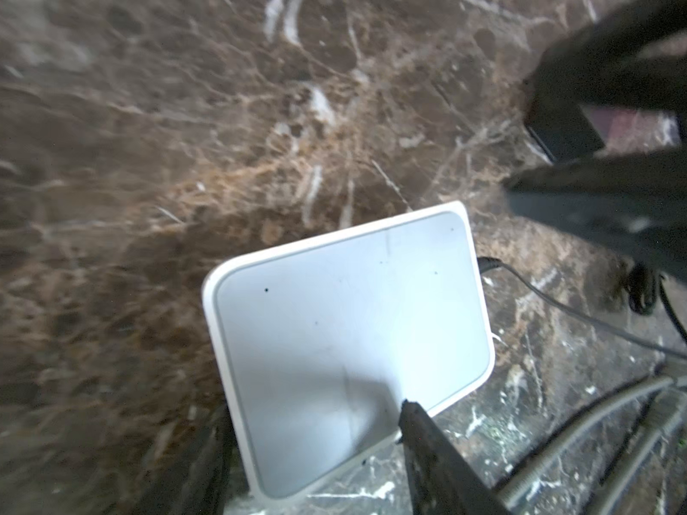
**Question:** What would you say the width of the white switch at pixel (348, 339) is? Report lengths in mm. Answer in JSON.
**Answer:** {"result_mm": 68}

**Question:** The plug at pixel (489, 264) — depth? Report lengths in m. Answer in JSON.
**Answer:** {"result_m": 0.152}

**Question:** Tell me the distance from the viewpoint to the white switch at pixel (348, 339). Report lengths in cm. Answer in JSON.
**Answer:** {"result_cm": 9.2}

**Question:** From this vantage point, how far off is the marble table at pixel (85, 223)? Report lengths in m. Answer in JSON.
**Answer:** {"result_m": 0.086}

